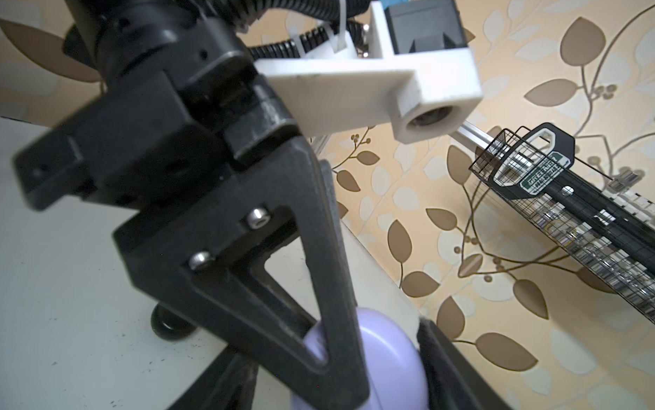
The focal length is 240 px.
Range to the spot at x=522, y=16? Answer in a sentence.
In camera coordinates, the spot at x=522, y=16 has a depth of 54.5 cm.
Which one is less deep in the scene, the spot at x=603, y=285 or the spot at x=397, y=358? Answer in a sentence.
Looking at the spot at x=603, y=285 and the spot at x=397, y=358, what sits nearer the lens is the spot at x=397, y=358.
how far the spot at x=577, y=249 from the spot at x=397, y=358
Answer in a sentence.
Taking depth into account, the spot at x=577, y=249 and the spot at x=397, y=358 are 45.8 cm apart.
